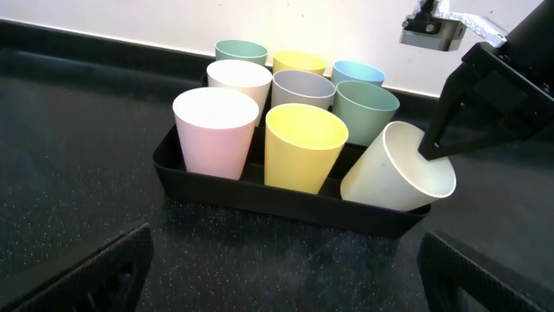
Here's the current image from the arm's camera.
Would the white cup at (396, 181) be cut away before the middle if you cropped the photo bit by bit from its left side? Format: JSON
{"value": "no"}
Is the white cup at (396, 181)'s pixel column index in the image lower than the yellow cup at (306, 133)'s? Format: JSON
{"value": "no"}
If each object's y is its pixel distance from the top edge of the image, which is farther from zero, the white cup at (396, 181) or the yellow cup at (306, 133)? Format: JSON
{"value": "the white cup"}
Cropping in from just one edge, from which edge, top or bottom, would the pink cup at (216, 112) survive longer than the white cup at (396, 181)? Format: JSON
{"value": "bottom"}
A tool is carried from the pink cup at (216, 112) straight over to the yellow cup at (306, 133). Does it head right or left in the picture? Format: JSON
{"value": "right"}
